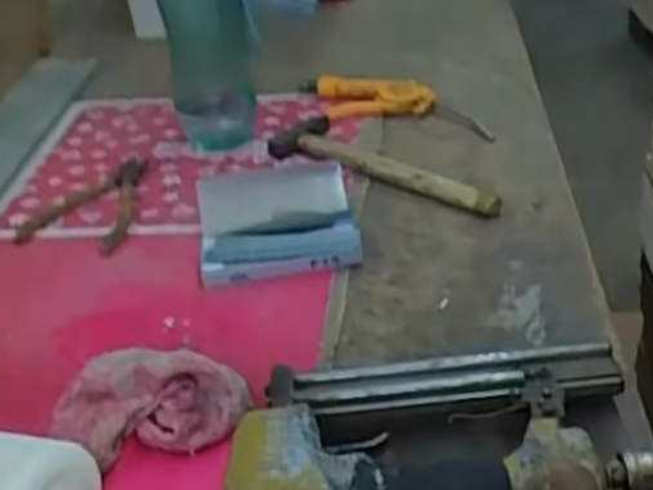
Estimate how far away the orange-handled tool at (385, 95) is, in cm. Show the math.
Opposite edges: (298, 87), (489, 130)
Actual span across the line of sight ~ 20.4 cm
Span in pixels = sqrt((489 - 298)**2 + (130 - 87)**2) = 196 px
Focal length ~ 900 px
Distance = focal length * actual span / span in pixels = 900 * 20.4 / 196 = 93.7 cm
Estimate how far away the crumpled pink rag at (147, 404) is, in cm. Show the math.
Opposite edges: (51, 424), (248, 386)
Actual span across the line of sight ~ 12.3 cm
Span in pixels = sqrt((248 - 51)**2 + (424 - 386)**2) = 201 px
Distance = focal length * actual span / span in pixels = 900 * 12.3 / 201 = 55.1 cm
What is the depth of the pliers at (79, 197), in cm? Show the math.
Opposite edges: (14, 240), (148, 164)
Actual span across the line of sight ~ 13.8 cm
Span in pixels = sqrt((148 - 14)**2 + (240 - 164)**2) = 154 px
Distance = focal length * actual span / span in pixels = 900 * 13.8 / 154 = 80.6 cm
